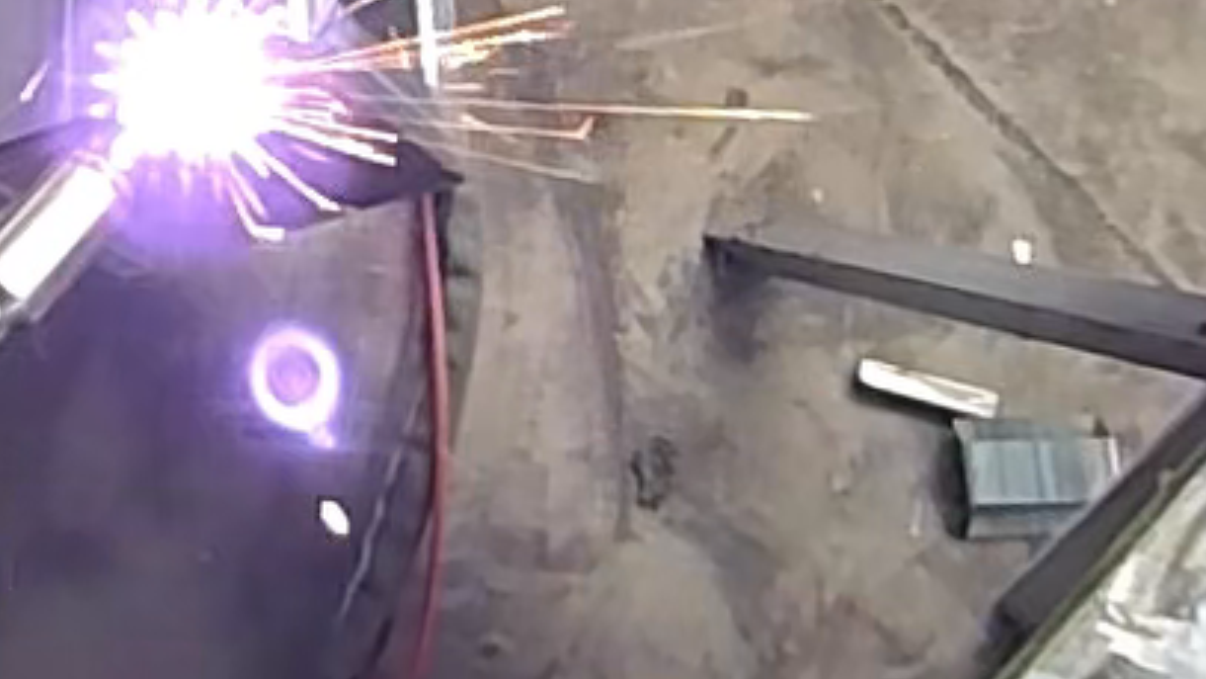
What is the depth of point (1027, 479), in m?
1.156
